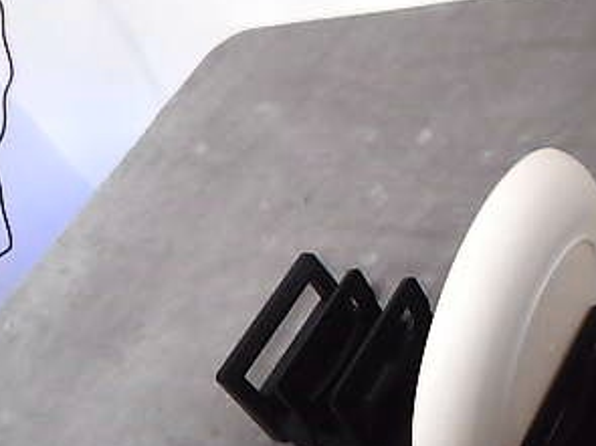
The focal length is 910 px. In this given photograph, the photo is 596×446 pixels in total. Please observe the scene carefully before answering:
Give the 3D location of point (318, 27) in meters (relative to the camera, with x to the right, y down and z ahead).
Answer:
(0.024, -0.230, 1.104)

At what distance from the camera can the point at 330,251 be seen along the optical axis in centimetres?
79.1

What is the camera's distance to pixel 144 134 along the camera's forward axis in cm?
113.4

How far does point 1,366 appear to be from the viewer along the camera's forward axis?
3.031 feet

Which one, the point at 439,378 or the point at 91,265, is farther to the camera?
the point at 91,265

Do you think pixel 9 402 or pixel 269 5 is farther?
pixel 269 5

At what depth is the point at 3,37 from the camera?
1492 millimetres

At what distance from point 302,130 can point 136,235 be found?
209mm

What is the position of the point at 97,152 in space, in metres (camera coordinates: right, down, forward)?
(-0.354, -0.124, 1.638)

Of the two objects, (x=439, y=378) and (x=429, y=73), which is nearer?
(x=439, y=378)

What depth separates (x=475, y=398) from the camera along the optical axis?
0.401 m

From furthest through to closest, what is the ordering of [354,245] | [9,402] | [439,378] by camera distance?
[9,402] → [354,245] → [439,378]

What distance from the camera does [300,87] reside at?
1.019 m

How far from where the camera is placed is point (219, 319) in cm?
80.0

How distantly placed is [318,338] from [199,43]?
729mm

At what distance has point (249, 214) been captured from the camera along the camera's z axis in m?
0.893

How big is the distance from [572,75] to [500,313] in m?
0.452

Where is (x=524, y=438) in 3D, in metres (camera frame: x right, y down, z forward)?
(0.117, 0.112, 0.462)

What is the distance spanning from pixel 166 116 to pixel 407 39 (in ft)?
1.071

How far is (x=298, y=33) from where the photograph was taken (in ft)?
3.661

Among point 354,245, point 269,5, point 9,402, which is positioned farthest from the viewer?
point 269,5

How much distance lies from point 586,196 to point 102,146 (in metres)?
1.260

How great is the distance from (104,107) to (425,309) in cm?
102.7
